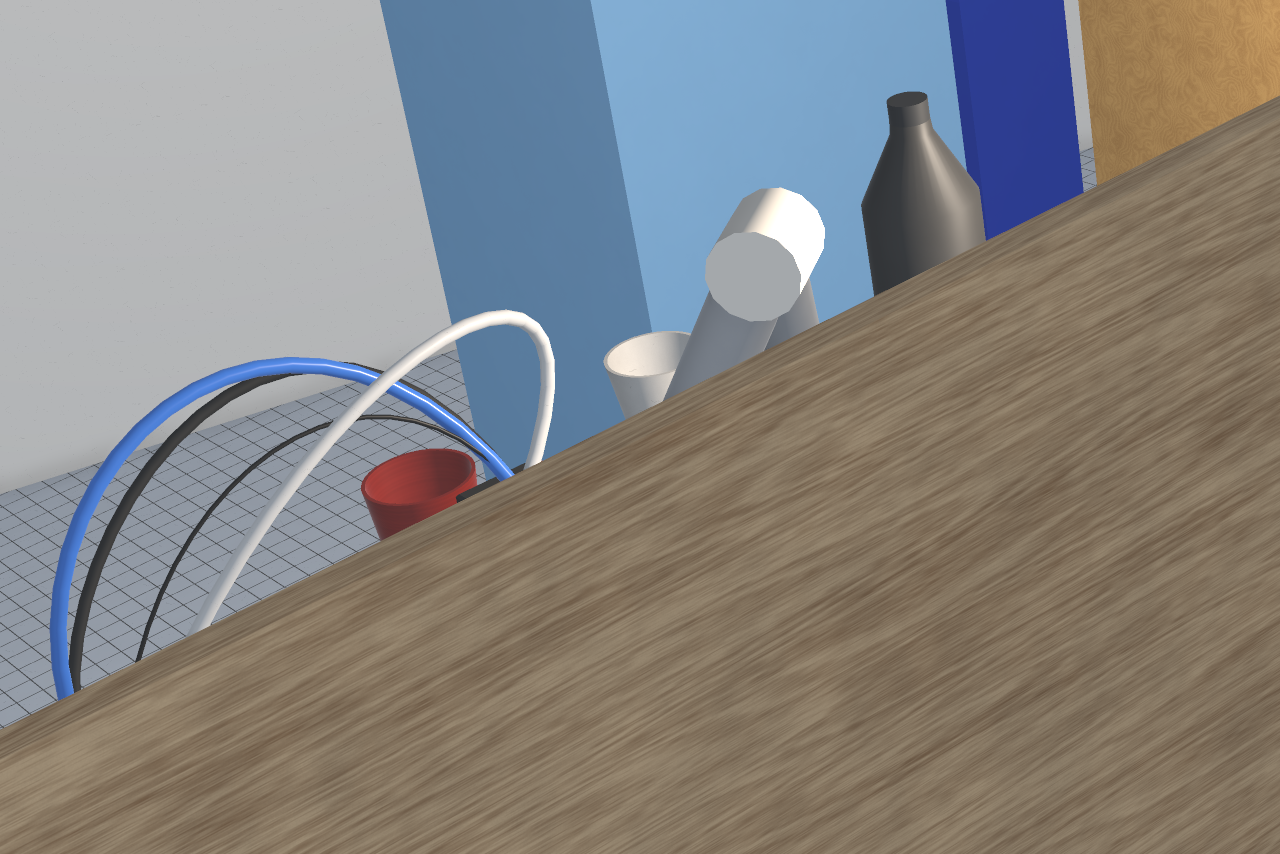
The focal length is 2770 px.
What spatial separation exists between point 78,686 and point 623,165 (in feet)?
4.997

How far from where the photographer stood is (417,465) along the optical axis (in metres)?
2.084

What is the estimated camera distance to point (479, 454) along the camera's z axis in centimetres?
194.9

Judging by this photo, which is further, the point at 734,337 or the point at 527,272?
the point at 527,272

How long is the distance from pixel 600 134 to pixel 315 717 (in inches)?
85.69

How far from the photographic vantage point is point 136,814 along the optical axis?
108.4 cm

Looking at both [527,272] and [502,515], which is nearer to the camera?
[502,515]

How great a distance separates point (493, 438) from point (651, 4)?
81.5 centimetres

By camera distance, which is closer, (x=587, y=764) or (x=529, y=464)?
(x=587, y=764)

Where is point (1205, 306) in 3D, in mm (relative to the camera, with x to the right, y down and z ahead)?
(283, -60, 1383)

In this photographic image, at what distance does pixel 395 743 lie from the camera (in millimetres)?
1151

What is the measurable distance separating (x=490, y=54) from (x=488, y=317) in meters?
1.519

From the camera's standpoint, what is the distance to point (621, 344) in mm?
2279

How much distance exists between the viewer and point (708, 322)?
5.829 ft

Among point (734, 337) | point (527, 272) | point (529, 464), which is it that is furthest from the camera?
point (527, 272)

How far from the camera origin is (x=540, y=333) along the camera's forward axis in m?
1.954

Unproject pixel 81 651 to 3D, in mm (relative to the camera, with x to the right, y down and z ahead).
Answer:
(-372, 149, 1840)

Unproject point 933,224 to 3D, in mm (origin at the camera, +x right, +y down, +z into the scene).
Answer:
(213, -147, 2006)

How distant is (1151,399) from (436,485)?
822 mm

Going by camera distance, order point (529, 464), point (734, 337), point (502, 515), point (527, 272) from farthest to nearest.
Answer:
point (527, 272), point (529, 464), point (734, 337), point (502, 515)

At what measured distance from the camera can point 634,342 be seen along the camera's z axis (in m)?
2.286

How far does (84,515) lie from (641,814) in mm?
643

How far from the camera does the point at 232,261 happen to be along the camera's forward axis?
4.444m
